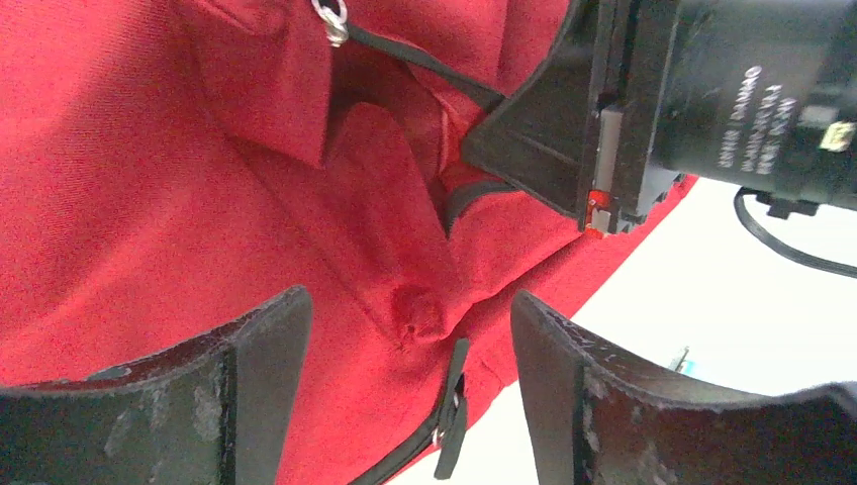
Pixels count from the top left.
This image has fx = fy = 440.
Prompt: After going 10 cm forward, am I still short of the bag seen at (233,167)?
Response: Nope

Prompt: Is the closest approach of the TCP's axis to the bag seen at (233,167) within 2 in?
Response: Nope

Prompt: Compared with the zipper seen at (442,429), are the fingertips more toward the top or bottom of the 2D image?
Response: Top

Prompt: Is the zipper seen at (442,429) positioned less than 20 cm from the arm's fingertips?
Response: Yep

